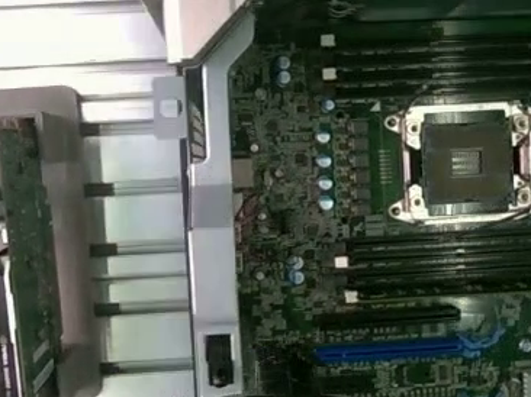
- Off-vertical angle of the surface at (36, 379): 1°
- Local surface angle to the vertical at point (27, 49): 90°
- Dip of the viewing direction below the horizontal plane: 87°
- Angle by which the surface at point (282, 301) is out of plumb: 89°
